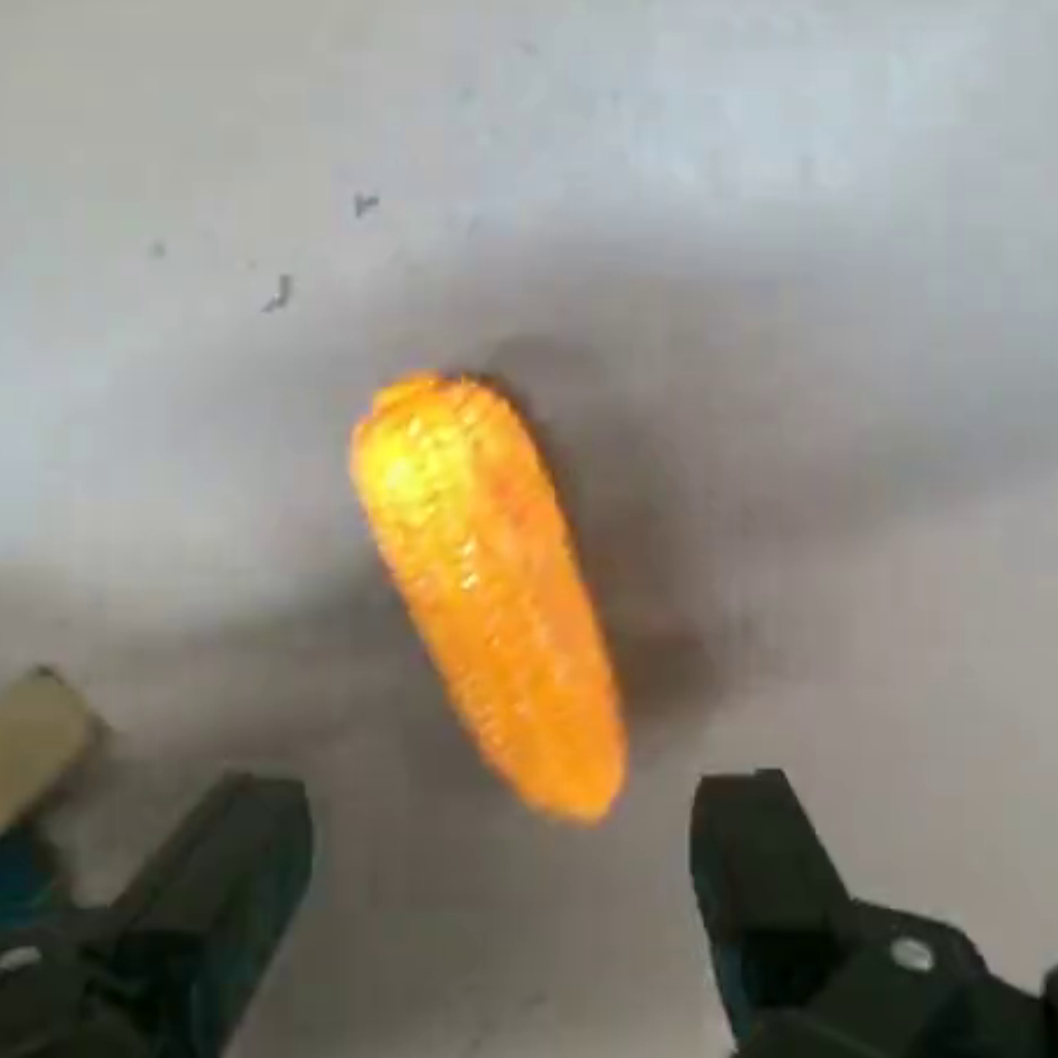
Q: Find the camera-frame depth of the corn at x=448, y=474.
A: About 21.3 centimeters
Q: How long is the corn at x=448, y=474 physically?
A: About 12.7 centimeters
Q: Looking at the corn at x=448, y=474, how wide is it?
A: About 4.4 centimeters
